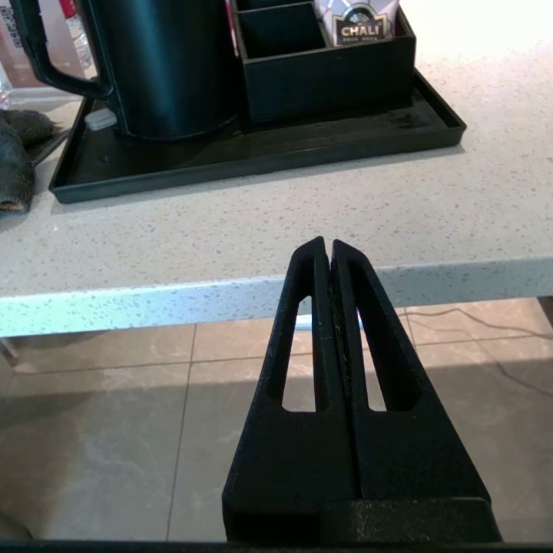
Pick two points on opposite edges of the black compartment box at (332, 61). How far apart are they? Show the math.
Real size ≈ 16.4 cm
Endpoints: (241, 61), (413, 61)
Size in the image = 413 - 241 = 172 px
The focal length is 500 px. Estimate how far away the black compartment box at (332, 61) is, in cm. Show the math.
Distance from the camera = focal length × real size / size in the image = 500 × 16.4 / 172 = 47.7 cm
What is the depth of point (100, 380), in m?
1.360
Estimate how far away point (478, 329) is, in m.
1.326
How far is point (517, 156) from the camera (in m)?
0.416
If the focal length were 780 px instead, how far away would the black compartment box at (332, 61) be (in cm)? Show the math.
Distance from the camera = focal length × real size / size in the image = 780 × 16.4 / 172 = 74.4 cm
